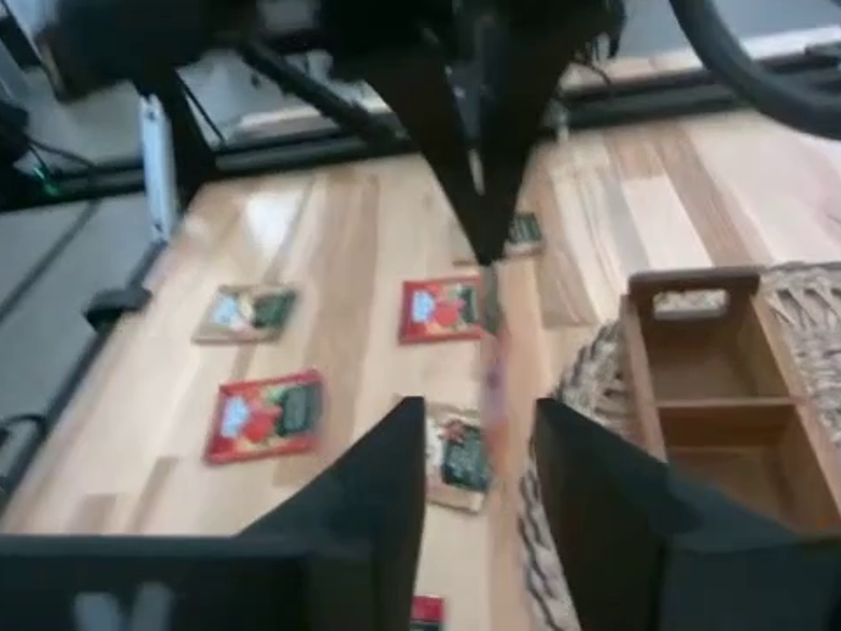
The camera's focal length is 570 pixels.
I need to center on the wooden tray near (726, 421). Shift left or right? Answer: right
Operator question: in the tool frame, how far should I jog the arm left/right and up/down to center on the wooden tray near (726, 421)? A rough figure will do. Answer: right by 0.14 meters, down by 0.09 meters
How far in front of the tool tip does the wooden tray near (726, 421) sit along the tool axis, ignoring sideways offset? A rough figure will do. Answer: about 0.15 meters
